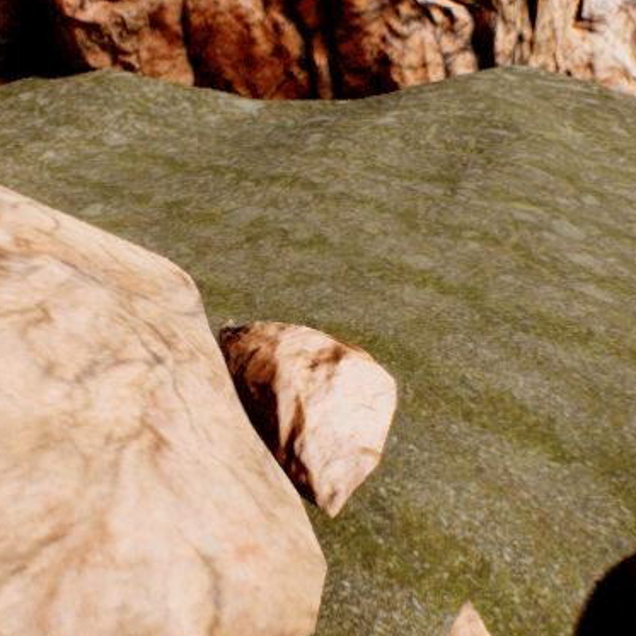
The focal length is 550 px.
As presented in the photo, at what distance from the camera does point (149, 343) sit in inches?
321

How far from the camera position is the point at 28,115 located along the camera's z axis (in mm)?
23144

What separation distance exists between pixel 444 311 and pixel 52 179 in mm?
14212

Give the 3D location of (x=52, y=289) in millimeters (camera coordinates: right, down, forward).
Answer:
(-3947, -432, 7716)

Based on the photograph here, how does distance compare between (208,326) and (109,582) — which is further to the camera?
(208,326)

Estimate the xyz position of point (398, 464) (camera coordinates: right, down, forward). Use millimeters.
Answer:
(1014, 1904, 7395)

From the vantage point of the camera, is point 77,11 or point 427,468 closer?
point 427,468

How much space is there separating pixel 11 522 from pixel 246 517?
2369 mm

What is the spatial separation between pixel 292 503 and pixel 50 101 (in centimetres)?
2451

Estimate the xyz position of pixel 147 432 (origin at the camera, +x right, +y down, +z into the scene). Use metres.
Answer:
(-2.02, 1.34, 6.33)

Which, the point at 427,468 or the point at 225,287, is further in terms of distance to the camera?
the point at 225,287

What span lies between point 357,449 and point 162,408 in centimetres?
264

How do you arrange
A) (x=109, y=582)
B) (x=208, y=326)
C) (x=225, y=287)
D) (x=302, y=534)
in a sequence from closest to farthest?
(x=109, y=582) → (x=302, y=534) → (x=208, y=326) → (x=225, y=287)

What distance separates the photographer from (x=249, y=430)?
7.81 meters

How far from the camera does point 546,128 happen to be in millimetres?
22486

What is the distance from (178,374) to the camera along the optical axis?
26.0ft

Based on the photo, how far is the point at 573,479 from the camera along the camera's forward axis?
7815 millimetres

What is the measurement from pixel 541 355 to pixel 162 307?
22.3 ft

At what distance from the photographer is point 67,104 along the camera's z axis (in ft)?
77.9

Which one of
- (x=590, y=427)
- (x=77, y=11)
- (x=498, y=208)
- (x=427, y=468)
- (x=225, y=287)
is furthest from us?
(x=77, y=11)

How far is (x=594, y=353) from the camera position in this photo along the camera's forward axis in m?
10.3

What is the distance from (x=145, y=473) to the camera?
5.89 metres

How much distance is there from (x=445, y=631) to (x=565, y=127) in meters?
22.7
